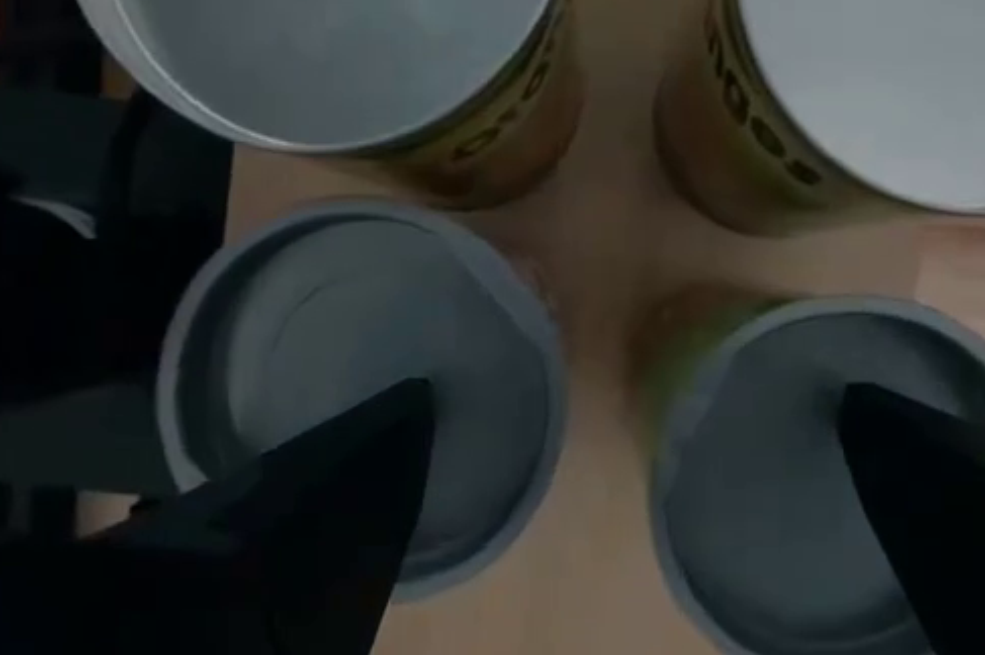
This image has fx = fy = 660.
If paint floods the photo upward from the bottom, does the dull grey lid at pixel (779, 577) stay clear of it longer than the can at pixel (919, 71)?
no
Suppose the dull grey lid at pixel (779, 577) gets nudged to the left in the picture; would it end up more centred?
yes
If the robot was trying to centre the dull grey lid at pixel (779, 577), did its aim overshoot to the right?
no
